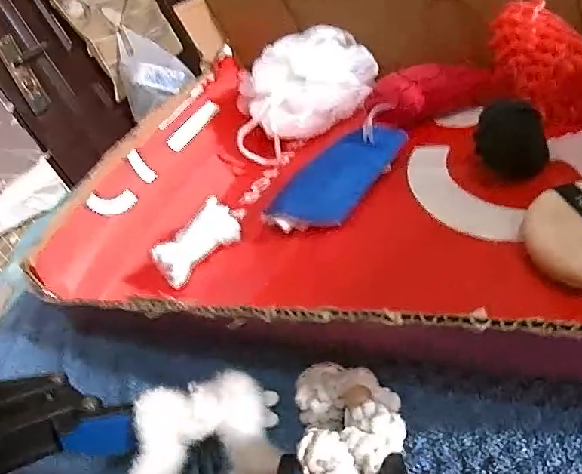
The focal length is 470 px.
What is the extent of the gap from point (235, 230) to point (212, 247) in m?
0.01

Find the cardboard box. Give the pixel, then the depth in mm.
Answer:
[488, 325], 89 mm

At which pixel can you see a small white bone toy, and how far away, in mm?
[194, 244], 240 mm

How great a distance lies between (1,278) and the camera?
55.0cm

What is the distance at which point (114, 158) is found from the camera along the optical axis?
30.2 centimetres

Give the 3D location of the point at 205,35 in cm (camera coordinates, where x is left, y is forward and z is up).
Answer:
(7.5, 36.9, 17.6)

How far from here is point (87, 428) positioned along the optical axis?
14.2 cm

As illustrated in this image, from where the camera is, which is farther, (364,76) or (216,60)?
(216,60)

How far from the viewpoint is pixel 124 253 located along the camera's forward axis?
28.0 centimetres

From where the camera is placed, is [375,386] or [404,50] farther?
[404,50]

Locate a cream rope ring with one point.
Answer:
(345, 432)

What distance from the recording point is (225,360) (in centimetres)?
18.2

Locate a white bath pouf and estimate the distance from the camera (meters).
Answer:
(307, 80), 0.300 meters

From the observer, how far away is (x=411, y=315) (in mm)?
102

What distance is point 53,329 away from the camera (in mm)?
297

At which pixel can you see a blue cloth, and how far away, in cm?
(338, 178), 22.3 cm

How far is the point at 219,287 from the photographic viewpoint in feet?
0.72

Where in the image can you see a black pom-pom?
(511, 137)

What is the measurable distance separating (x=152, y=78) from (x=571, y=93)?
1.22m

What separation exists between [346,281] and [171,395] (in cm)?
8.1

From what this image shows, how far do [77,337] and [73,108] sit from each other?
1145mm

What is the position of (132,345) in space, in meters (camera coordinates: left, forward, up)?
(0.084, 0.227, -0.053)

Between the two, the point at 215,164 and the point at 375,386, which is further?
the point at 215,164
